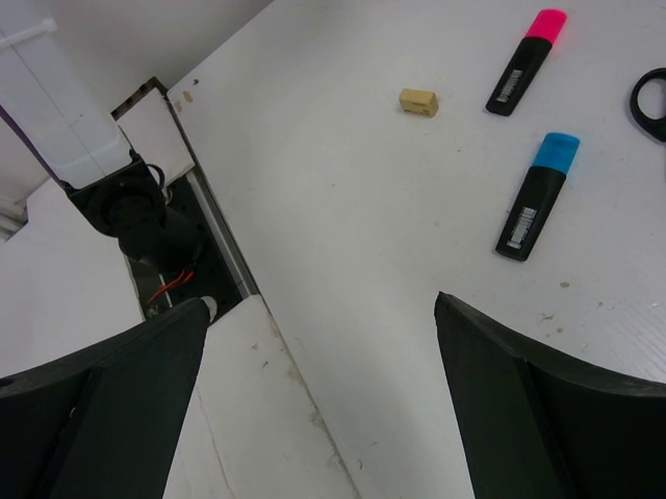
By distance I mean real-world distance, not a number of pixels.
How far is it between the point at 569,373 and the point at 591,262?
0.252 meters

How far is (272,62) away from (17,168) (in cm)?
42.9

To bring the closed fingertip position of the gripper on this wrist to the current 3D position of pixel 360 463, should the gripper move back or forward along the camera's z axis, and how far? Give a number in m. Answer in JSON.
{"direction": "forward", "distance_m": 0.151}

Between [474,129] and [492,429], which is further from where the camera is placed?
[474,129]

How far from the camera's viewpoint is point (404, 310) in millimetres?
330

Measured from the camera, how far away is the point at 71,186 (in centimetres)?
31.2

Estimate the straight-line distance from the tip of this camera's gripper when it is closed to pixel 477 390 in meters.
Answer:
0.063

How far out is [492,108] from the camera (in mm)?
356

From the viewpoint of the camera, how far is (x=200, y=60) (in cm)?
62.4

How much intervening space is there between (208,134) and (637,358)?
486mm

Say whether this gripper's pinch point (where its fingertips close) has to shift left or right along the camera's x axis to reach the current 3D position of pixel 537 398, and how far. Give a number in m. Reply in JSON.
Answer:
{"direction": "right", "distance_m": 0.042}

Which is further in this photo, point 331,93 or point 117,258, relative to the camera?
point 117,258

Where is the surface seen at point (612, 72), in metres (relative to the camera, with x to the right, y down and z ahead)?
(0.227, -0.147, 0.332)

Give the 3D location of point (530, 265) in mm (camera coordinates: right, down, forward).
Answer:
(145, 10, 303)

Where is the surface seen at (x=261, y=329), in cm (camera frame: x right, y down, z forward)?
(-6.7, 7.0, 37.7)

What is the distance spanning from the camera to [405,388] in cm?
30.7

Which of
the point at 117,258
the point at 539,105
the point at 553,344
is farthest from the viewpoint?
the point at 117,258

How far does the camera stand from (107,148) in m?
0.310

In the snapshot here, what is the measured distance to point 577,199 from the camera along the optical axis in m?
0.307

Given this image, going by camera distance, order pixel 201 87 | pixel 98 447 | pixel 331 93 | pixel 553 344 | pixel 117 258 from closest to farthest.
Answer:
1. pixel 98 447
2. pixel 553 344
3. pixel 331 93
4. pixel 117 258
5. pixel 201 87

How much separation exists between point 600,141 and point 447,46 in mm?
181

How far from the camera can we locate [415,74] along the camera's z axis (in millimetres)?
415

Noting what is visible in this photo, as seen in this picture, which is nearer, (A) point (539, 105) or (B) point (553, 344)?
(B) point (553, 344)

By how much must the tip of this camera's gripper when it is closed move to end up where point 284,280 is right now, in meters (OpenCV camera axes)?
(-0.042, 0.007, 0.239)

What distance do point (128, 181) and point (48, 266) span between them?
0.322 metres

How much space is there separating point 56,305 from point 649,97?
65.3 centimetres

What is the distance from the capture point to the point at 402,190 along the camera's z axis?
0.371 meters
